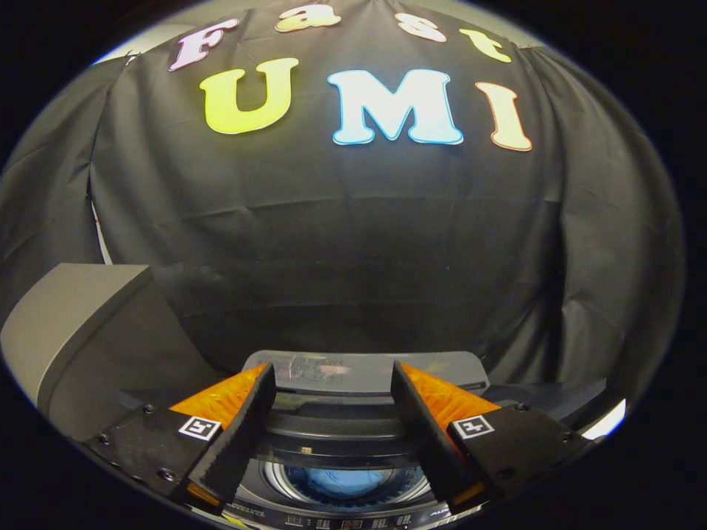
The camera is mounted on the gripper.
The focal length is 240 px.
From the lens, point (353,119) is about 42.8 centimeters away.
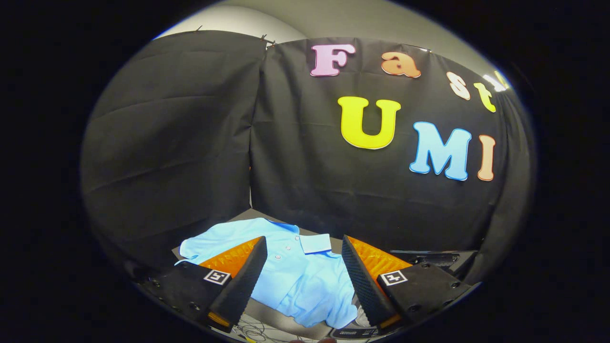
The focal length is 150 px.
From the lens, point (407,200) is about 69.0 centimeters away.
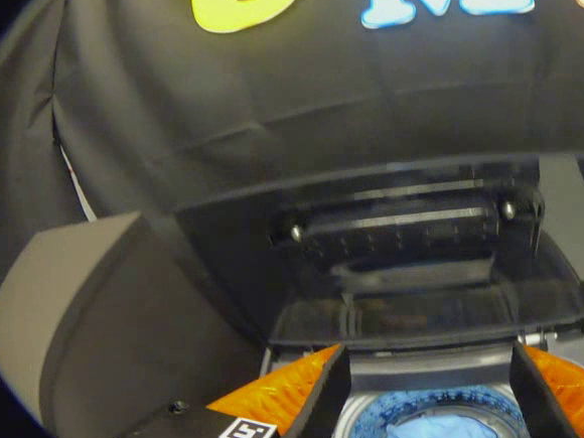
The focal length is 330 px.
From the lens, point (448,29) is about 48.9 centimeters away.
